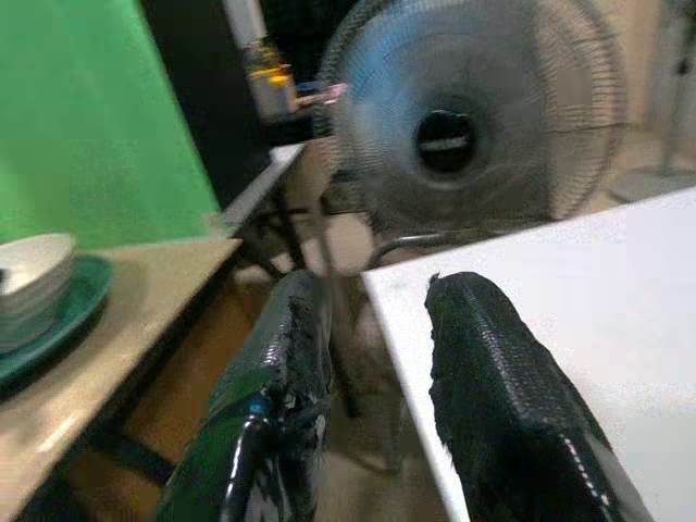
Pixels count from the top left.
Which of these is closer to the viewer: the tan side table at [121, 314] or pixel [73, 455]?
pixel [73, 455]
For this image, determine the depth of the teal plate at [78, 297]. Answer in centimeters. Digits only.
43.9
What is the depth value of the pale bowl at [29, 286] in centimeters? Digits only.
38.2
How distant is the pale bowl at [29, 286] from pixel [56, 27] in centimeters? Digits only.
26.7
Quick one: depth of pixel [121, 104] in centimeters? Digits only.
47.4
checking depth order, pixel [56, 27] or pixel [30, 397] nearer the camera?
pixel [30, 397]
